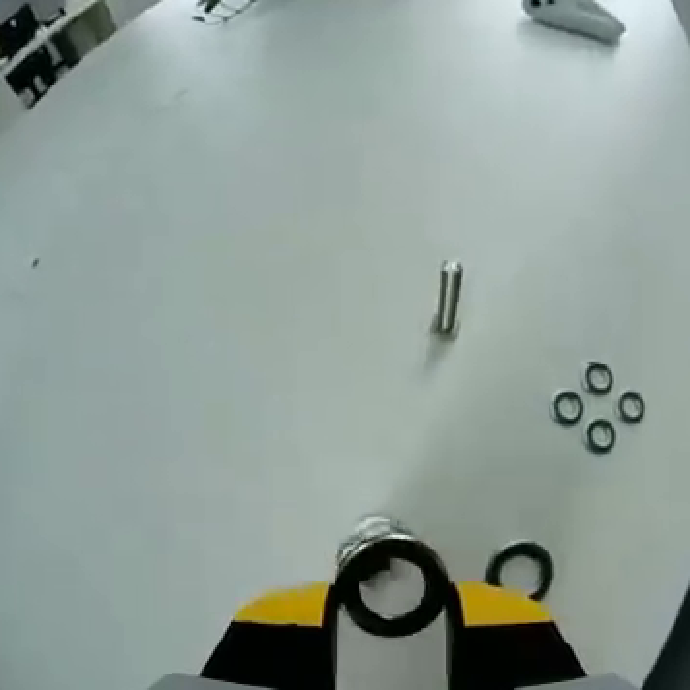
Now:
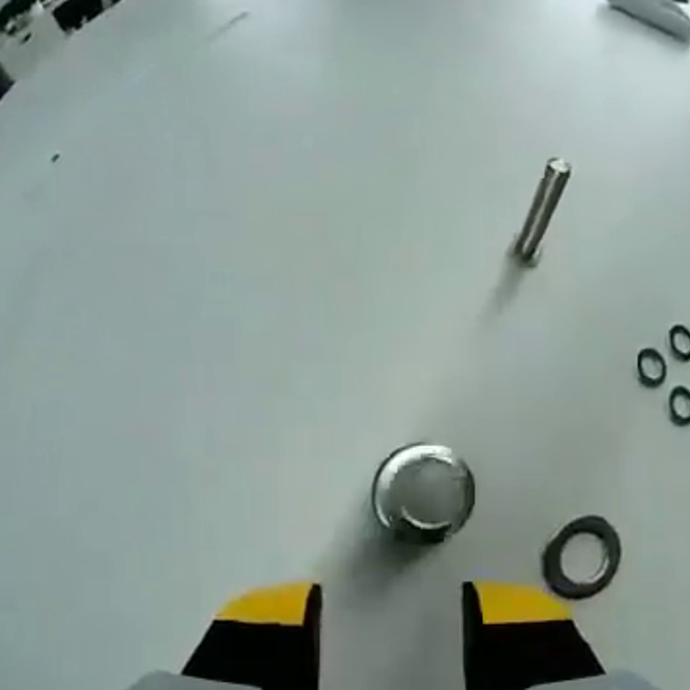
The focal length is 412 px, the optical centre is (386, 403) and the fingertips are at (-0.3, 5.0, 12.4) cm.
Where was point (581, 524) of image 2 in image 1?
[516, 548]
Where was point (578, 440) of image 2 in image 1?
[505, 483]
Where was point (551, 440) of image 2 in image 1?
[482, 486]
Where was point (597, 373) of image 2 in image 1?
[518, 421]
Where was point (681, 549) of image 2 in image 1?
[614, 558]
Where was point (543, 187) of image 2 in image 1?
[444, 283]
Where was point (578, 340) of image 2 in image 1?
[498, 396]
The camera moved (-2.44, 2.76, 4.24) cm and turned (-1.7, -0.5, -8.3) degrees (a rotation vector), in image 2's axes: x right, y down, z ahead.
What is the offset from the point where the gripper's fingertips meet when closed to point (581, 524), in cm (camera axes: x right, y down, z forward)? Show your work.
Match in image 1: (516, 548)
Lens distortion: too large to triangulate
Depth by eye ≈ 15.0 cm
Right of the camera ≈ 8.0 cm
Down from the camera ≈ 4.9 cm
From the fingertips = (right, down, depth) - fingertips = (8.0, 4.9, 15.0) - (-0.3, 5.0, 12.4) = (8.3, -0.1, 2.6) cm
Between the fingers? no
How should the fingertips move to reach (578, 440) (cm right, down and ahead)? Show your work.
Match in image 1: (505, 483)
Lens distortion: too large to triangulate
Depth by eye ≈ 15.8 cm
Right of the camera ≈ 8.0 cm
Down from the camera ≈ 1.5 cm
From the fingertips = (right, down, depth) - fingertips = (8.0, 1.5, 15.8) - (-0.3, 5.0, 12.4) = (8.3, -3.5, 3.4) cm
Between the fingers? no
